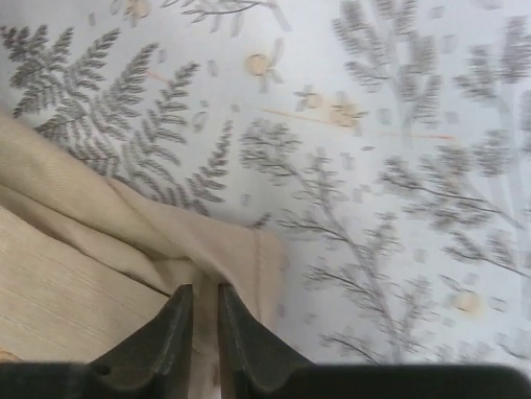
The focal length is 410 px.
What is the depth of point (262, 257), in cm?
17.6
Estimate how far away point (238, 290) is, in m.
0.17
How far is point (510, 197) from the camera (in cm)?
16.9
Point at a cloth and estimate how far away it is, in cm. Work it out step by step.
Location: (38, 248)
Edge pixels: (12, 352), (98, 176)
Size in the image = √((98 − 12)² + (352 − 176)²) = 196 px
True size ≈ 8.4 cm
Depth = focal length × true size / size in the image = 410 × 8.4 / 196 = 17.6 cm
